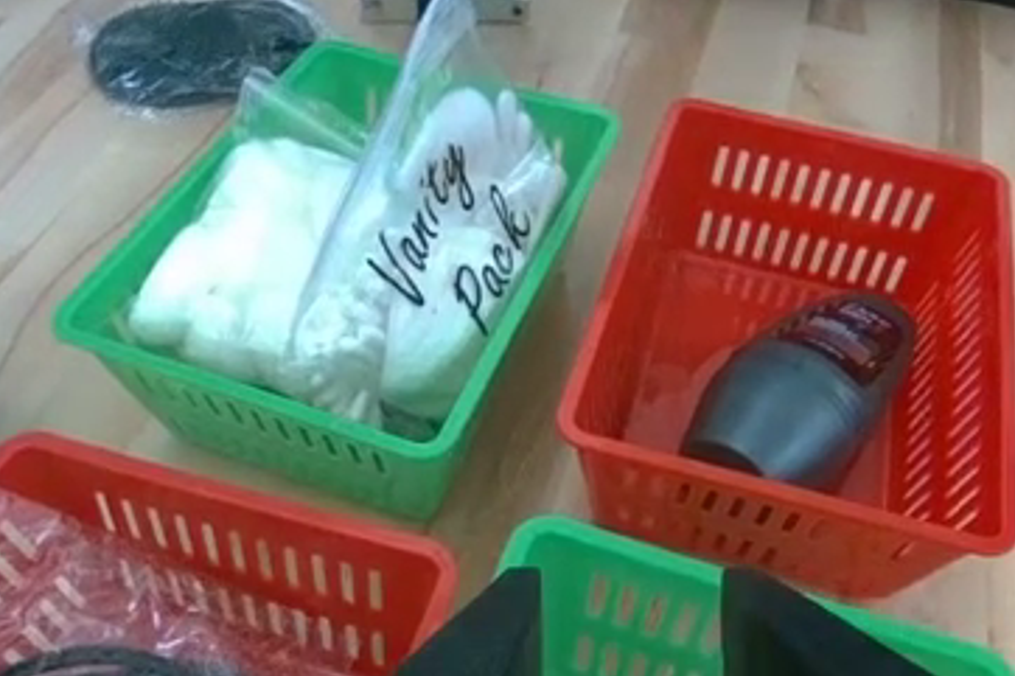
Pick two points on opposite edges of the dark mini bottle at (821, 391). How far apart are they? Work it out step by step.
True span ≈ 4.5 cm
Endpoints: (733, 354), (880, 417)
Span in pixels = √((880 − 733)² + (417 − 354)²) = 160 px
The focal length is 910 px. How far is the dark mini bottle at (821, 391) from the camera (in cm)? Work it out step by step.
Distance from the camera = focal length × true span / span in pixels = 910 × 4.5 / 160 = 25.6 cm
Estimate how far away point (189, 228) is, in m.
0.253
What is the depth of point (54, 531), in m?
0.203
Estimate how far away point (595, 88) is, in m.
0.407
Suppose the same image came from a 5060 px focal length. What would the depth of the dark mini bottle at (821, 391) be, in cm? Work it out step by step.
Distance from the camera = focal length × true span / span in pixels = 5060 × 4.5 / 160 = 142.3 cm
